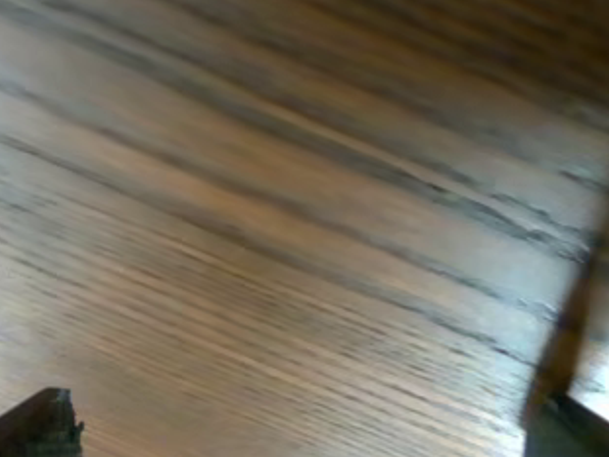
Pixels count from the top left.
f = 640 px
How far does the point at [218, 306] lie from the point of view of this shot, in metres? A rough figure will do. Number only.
0.10
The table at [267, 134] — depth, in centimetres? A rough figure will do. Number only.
8
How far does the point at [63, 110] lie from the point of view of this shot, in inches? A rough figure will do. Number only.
4
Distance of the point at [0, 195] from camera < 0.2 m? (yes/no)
yes
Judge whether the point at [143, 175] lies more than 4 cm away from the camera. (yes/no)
yes
